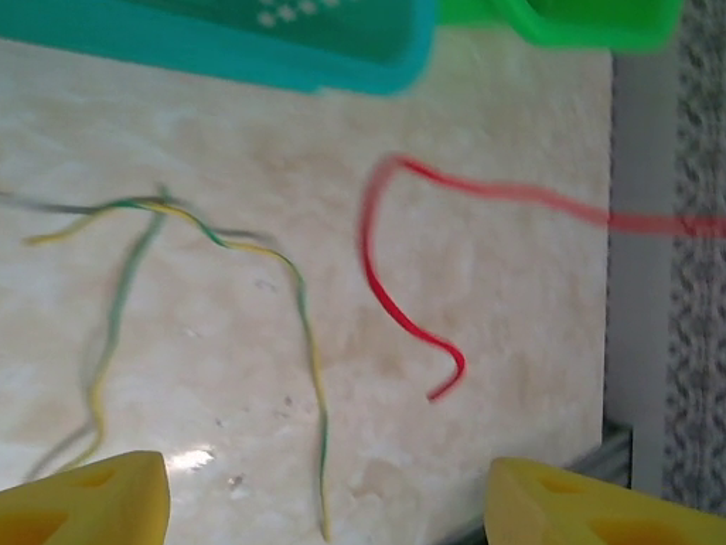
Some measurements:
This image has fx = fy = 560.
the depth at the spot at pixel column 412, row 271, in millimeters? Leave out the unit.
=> 400
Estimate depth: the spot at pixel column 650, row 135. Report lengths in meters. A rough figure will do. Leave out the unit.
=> 0.65
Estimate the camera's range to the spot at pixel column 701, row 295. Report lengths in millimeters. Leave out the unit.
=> 625
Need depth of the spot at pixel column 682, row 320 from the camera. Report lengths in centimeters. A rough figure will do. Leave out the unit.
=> 64
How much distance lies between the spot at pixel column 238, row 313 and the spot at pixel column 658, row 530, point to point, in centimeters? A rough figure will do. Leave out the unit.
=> 25
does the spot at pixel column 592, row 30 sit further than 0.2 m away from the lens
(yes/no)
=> Yes.
